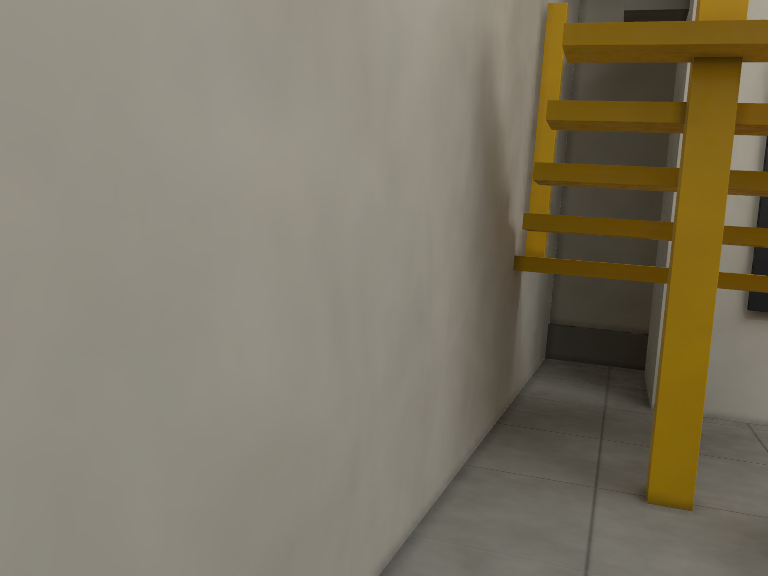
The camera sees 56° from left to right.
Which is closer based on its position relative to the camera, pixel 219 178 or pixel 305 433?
pixel 219 178

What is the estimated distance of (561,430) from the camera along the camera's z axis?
2.79 m

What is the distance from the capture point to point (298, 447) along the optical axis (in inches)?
40.02

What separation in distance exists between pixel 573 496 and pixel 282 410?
1345mm

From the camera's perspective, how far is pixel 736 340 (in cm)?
317.6

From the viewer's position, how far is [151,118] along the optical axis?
638 millimetres

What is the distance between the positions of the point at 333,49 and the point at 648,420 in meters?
2.56

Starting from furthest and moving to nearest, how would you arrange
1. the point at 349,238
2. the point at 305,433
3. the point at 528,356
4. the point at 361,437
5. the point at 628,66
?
1. the point at 628,66
2. the point at 528,356
3. the point at 361,437
4. the point at 349,238
5. the point at 305,433

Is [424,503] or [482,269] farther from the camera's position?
[482,269]

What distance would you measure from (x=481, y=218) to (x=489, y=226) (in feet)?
0.48

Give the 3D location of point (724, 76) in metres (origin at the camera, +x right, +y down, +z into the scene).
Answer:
(0.911, -0.566, 1.923)

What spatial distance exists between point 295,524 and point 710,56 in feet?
5.42

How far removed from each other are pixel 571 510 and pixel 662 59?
126.1 cm

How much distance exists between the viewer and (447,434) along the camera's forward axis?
197.7 centimetres

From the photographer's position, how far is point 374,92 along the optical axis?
1.17m

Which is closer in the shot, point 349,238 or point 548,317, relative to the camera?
point 349,238

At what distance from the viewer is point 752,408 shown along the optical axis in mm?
3167

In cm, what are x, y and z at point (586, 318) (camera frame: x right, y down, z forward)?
(130.5, 19.6, 462.9)

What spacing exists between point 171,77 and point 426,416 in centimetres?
121.4

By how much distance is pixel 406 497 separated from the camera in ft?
5.31

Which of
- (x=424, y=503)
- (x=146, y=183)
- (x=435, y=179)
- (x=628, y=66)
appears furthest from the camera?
(x=628, y=66)

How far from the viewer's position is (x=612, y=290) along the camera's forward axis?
4572 mm

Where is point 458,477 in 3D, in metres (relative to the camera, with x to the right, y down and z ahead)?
(0.220, 0.560, 2.125)
